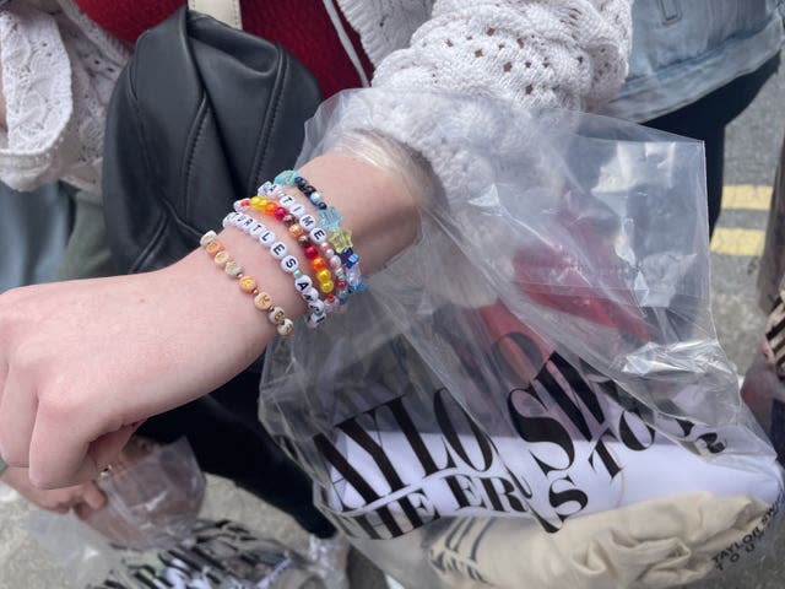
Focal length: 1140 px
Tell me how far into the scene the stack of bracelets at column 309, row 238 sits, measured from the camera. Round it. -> 50 centimeters
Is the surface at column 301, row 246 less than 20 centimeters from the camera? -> no
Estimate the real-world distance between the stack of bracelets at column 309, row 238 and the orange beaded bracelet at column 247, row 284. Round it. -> 3 centimeters
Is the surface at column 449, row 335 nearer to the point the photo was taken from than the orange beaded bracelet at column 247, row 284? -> no
